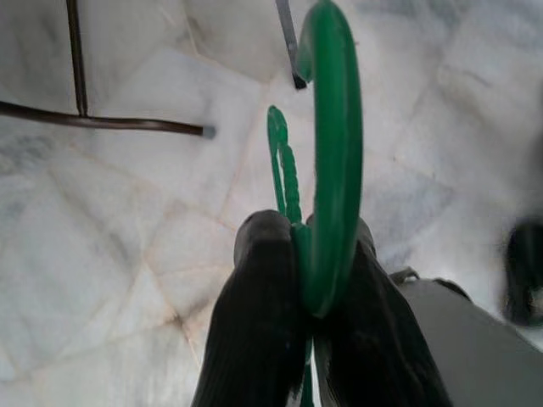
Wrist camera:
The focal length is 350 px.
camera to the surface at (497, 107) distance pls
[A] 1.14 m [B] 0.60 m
[B] 0.60 m
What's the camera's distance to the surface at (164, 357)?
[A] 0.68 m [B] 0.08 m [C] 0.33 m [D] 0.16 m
[A] 0.68 m
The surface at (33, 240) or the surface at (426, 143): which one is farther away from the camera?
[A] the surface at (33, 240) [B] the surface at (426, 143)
[A] the surface at (33, 240)
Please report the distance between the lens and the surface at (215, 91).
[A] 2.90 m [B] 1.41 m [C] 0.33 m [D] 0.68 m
[D] 0.68 m
